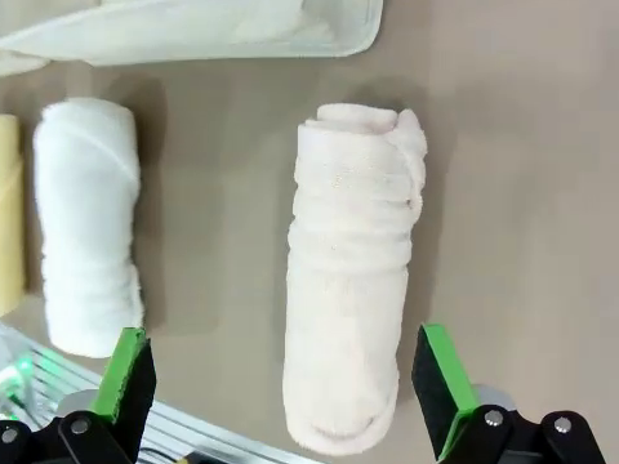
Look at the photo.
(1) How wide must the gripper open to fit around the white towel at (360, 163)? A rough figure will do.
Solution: 7 centimetres
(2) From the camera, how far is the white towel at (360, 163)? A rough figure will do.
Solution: 24 centimetres
